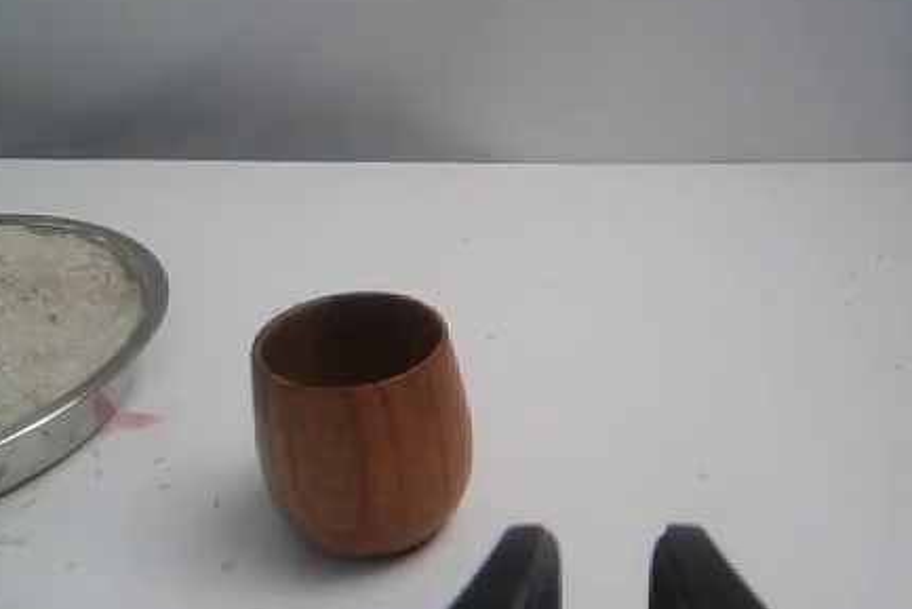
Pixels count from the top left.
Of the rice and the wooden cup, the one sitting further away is the rice.
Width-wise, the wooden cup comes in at 7.3 cm.
